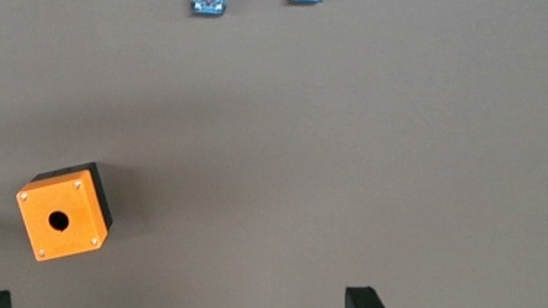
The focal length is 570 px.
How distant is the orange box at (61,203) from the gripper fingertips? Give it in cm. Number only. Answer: 44.7
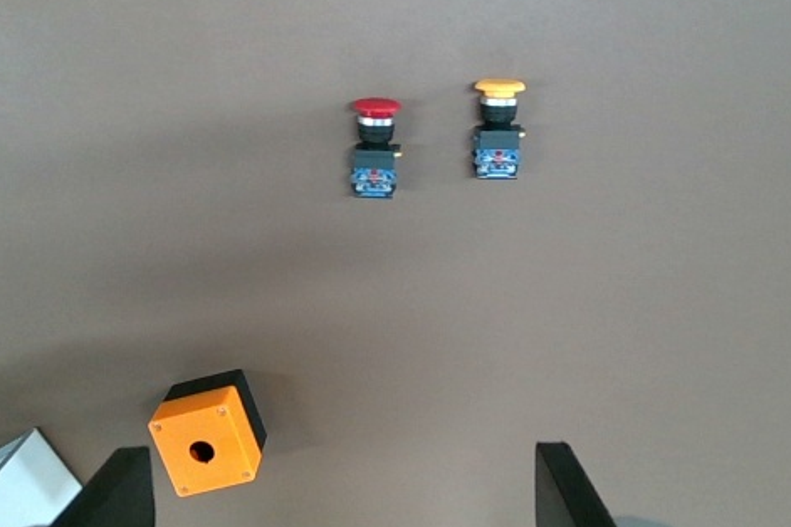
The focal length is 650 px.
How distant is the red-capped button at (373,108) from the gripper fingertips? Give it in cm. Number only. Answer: 37.5
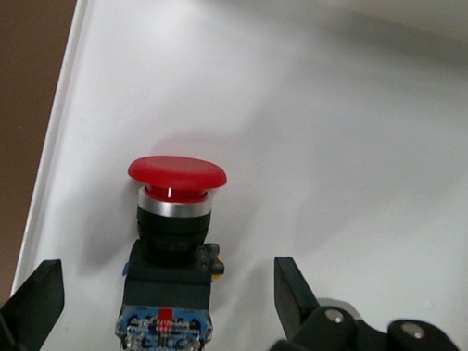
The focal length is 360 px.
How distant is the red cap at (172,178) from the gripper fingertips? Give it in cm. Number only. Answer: 5.3
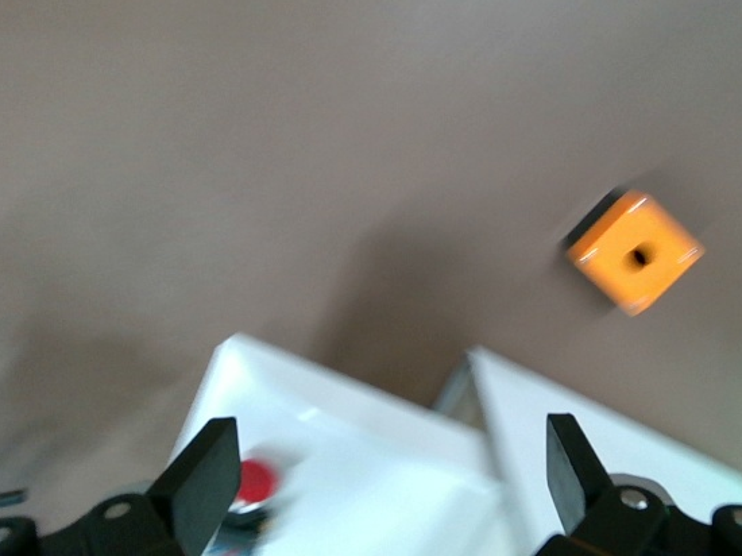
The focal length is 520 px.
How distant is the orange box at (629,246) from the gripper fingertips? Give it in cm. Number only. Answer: 34.2
